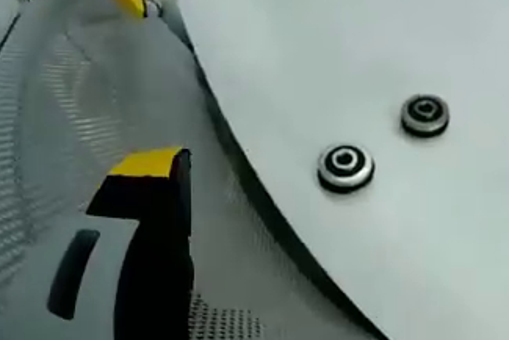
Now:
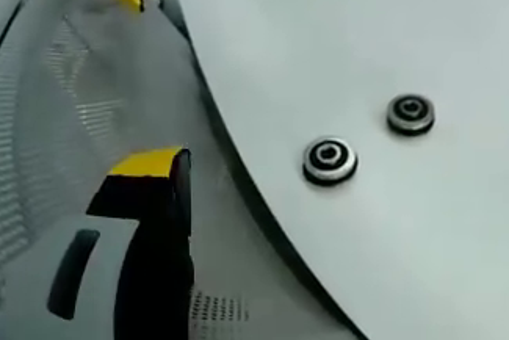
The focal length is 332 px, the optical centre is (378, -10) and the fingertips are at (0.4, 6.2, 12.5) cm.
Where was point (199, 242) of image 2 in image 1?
[201, 246]
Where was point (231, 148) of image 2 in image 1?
[240, 157]
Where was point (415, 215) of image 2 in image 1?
[435, 219]
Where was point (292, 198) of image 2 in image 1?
[308, 206]
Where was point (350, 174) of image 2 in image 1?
[367, 180]
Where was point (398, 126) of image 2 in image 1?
[413, 128]
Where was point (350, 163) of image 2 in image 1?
[367, 169]
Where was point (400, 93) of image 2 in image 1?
[413, 94]
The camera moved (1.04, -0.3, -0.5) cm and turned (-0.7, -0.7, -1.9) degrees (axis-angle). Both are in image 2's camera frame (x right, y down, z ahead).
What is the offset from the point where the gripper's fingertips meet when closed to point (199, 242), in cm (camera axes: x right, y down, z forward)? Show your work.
In image 1: (201, 246)
Lens distortion: too large to triangulate
Estimated depth ≈ 15.7 cm
Right of the camera ≈ -12.5 cm
Down from the camera ≈ 17.6 cm
From the fingertips = (right, down, depth) − fingertips = (-12.5, 17.6, 15.7) − (0.4, 6.2, 12.5) = (-12.9, 11.4, 3.2) cm
Between the fingers? no
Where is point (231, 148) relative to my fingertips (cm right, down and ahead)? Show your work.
In image 1: (240, 157)
Lens distortion: too large to triangulate
Estimated depth ≈ 25.9 cm
Right of the camera ≈ -13.5 cm
Down from the camera ≈ 14.4 cm
From the fingertips = (right, down, depth) − fingertips = (-13.5, 14.4, 25.9) − (0.4, 6.2, 12.5) = (-13.9, 8.2, 13.4) cm
Between the fingers? no
